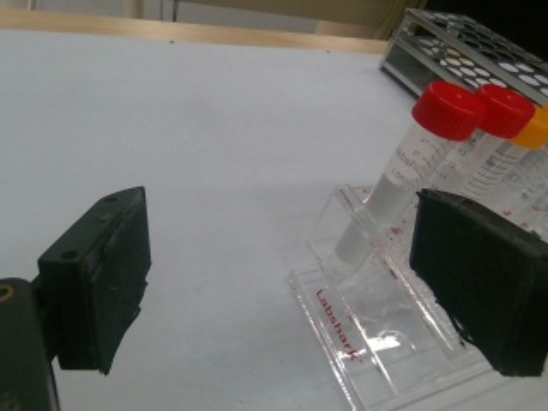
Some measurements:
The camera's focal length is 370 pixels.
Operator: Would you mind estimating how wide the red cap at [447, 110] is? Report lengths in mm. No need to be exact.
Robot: 20
